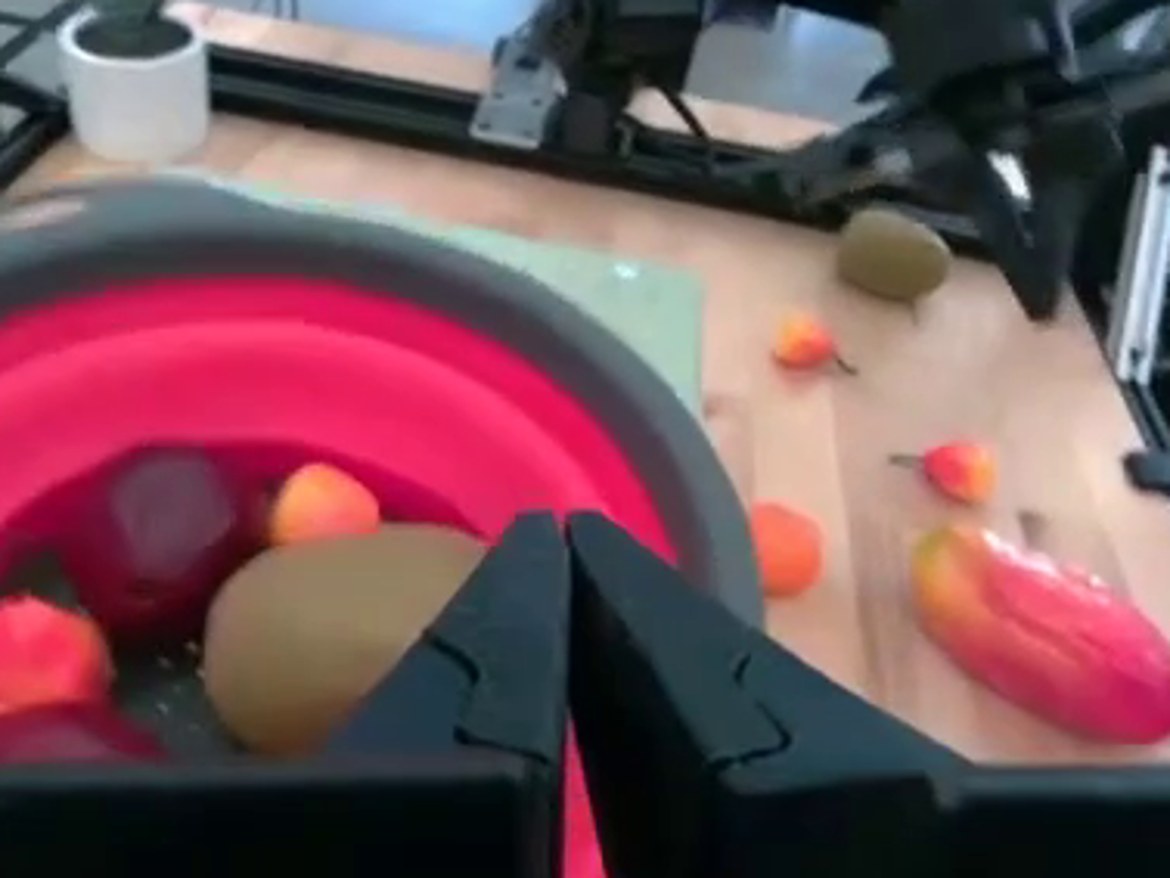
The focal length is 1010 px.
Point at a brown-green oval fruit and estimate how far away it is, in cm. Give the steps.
Position in the image: (892, 249)
Edges: (843, 237), (944, 277)
Size in pixels = sqrt((944 - 843)**2 + (277 - 237)**2) = 109 px
Physical size ~ 6.8 cm
Depth = focal length * physical size / size in pixels = 1010 * 6.8 / 109 = 63.0 cm
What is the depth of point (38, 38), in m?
2.678
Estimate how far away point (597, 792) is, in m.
0.090
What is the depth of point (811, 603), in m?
0.471
